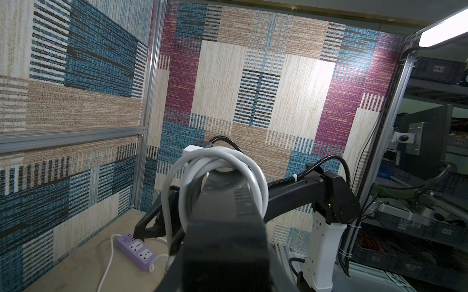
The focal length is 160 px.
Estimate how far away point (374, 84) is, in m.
0.683
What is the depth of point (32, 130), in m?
0.389
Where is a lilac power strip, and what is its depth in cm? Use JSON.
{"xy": [130, 246], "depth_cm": 56.7}
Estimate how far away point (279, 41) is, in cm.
68.5
